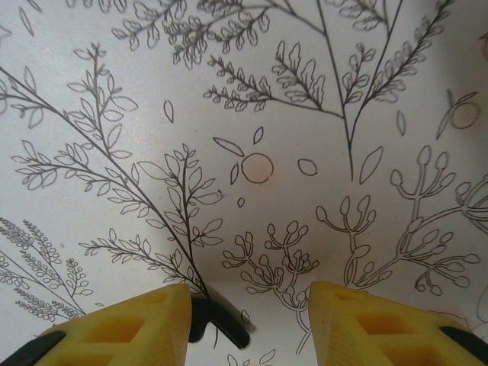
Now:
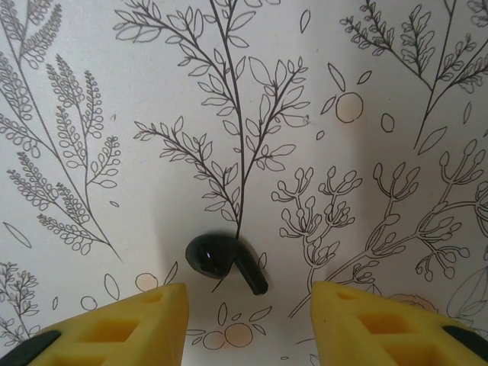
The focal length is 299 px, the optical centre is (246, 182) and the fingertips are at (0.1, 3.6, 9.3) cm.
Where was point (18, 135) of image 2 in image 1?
[7, 278]
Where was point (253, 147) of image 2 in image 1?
[184, 232]
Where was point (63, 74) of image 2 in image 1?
[10, 228]
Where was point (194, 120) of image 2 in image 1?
[122, 227]
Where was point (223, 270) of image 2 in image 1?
[196, 335]
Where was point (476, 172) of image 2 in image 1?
[446, 177]
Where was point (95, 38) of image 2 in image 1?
[15, 195]
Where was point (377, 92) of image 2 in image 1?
[279, 143]
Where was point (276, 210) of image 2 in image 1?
[234, 274]
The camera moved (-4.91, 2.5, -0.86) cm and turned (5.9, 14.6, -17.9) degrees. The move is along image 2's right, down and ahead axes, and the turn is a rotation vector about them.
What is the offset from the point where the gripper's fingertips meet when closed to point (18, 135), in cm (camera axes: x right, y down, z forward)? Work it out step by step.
In image 1: (7, 278)
Lens distortion: small
Corrected for the turn = (7, 278) rotated by (-5.9, -14.6, 17.9) degrees = (-200, 228)
Parallax in x = -200 − 18 = -218 px
Pixels from centre = -200 − 246 = -446 px
Depth = (focal length × move right − pixels from centre × move ahead) / parallax = (299 × (-4.91) − (-446) × (-0.86)) / (-218) = (-1468.09 − 383.56) / (-218) = -1851.65 / (-218) = 8.5 cm
Right of the camera = (x − centre x) × depth / focal length = (18 − 246) × 8.5 / 299 = -6.5 cm
Down from the camera = (y − centre y) × depth / focal length = (135 − 182) × 8.5 / 299 = -1.3 cm
From the fingertips = (right, down, depth) − fingertips = (-6.5, -1.3, 8.5) − (0.1, 3.6, 9.3) = (-6.6, -4.9, -0.8) cm
If I closed now, would that point be between the fingertips? no
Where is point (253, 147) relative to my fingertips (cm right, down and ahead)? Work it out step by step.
In image 1: (184, 232)
Lens distortion: small
Corrected for the turn = (184, 232) rotated by (-5.9, -14.6, 17.9) degrees = (77, 233)
Parallax in x = 77 − 253 = -176 px
Pixels from centre = 77 − 246 = -169 px
Depth = (focal length × move right − pixels from centre × move ahead) / parallax = (299 × (-4.91) − (-169) × (-0.86)) / (-176) = (-1468.09 − 145.34) / (-176) = -1613.43 / (-176) = 9.2 cm
Right of the camera = (x − centre x) × depth / focal length = (253 − 246) × 9.2 / 299 = 0.2 cm
Down from the camera = (y − centre y) × depth / focal length = (147 − 182) × 9.2 / 299 = -1.1 cm
From the fingertips = (right, down, depth) − fingertips = (0.2, -1.1, 9.2) − (0.1, 3.6, 9.3) = (0.1, -4.7, -0.1) cm
If I closed now, would that point be between the fingertips? no
